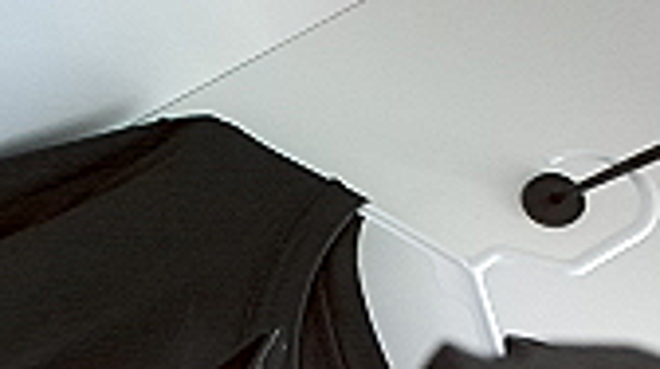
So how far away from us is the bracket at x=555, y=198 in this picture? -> 24.9 cm, roughly.
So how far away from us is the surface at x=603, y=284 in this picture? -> 23.2 cm, roughly.
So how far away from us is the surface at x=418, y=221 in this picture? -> 25.7 cm, roughly.
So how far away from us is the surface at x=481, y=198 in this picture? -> 25.8 cm, roughly.
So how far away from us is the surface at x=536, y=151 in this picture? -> 26.6 cm, roughly.
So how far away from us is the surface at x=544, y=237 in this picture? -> 24.6 cm, roughly.
